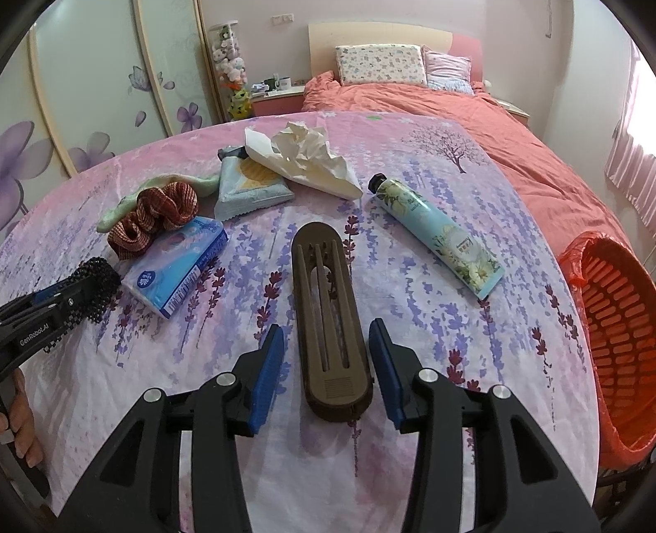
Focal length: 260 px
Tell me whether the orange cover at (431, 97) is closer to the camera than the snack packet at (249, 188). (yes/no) no
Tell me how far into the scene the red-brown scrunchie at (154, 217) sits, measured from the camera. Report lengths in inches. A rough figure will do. 6 in
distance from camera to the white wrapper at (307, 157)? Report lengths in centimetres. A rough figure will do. 19 cm
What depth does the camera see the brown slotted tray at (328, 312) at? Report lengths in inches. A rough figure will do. 5 in
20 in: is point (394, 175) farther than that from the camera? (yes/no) no
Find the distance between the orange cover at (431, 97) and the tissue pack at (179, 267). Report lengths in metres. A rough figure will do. 1.79 m
